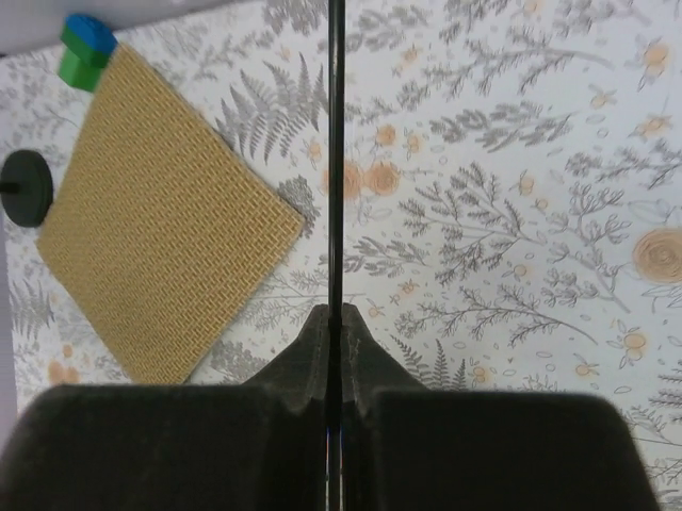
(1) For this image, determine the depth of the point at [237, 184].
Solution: 0.437 m
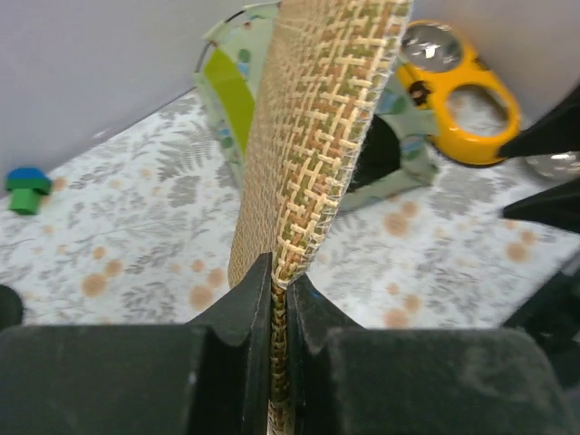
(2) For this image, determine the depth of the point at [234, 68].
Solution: 0.592 m
